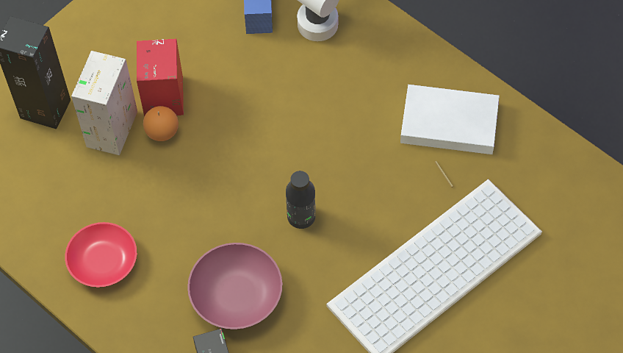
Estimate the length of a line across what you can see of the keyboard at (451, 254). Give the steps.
Physical size ≈ 35.8 cm
Endpoints: (352, 334), (514, 204)
Size in pixels = √((514 - 352)² + (334 - 204)²) = 208 px
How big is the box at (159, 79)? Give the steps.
Physical size ≈ 11.3 cm
Endpoints: (158, 40), (160, 105)
Size in pixels = √((160 - 158)² + (105 - 40)²) = 65 px
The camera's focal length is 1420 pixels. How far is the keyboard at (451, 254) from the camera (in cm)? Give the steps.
Distance from the camera = focal length × physical size / size in pixels = 1420 × 35.8 / 208 = 244.4 cm
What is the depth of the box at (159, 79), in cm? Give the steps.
Distance from the camera = focal length × physical size / size in pixels = 1420 × 11.3 / 65 = 246.9 cm
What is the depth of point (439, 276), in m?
2.320
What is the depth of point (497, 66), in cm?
326.3
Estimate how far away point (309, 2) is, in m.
2.483
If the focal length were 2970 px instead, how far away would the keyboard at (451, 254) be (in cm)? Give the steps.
Distance from the camera = focal length × physical size / size in pixels = 2970 × 35.8 / 208 = 511.2 cm
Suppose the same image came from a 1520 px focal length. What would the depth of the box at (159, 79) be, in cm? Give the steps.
Distance from the camera = focal length × physical size / size in pixels = 1520 × 11.3 / 65 = 264.2 cm
